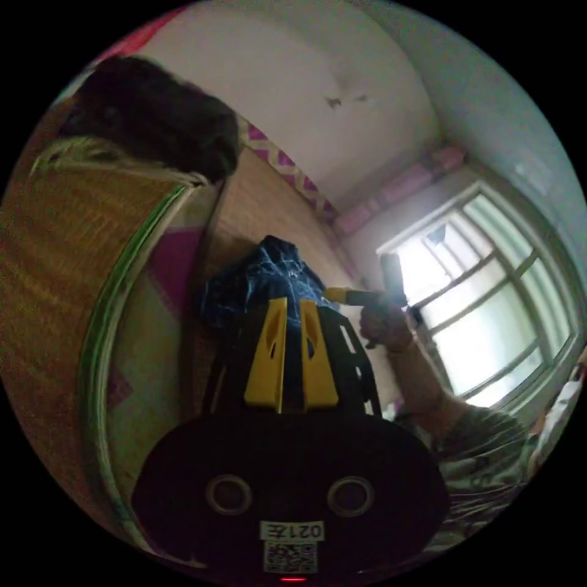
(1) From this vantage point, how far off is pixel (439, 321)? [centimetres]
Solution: Roughly 154.3 cm.
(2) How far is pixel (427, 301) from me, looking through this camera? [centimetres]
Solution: Pixel (427, 301) sits about 166.3 cm away.
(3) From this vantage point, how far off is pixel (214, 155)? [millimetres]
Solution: That's 295 mm.
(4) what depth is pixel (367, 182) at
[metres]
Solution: Somewhere near 2.011 m.
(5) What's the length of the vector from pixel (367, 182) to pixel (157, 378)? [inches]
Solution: Somewhere around 111.5 in.
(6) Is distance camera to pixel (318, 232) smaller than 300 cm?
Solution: Yes
